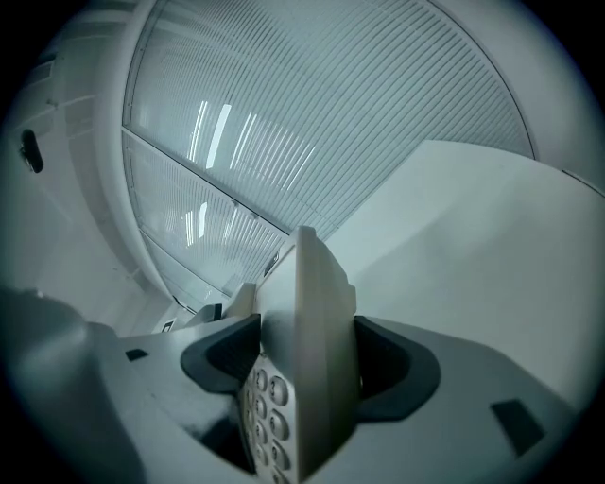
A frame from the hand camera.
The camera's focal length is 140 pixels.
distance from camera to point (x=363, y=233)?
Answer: ~0.383 m
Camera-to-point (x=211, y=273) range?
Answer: ~1.119 m
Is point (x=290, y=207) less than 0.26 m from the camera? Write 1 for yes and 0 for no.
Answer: 0
